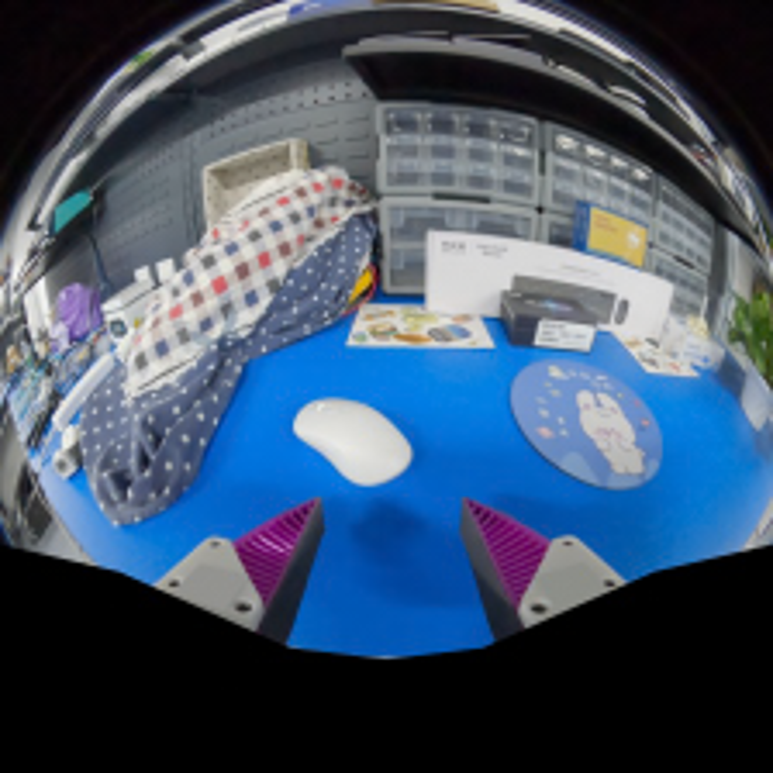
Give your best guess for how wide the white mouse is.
approximately 6.0 cm
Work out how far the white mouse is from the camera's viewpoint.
approximately 24.7 cm
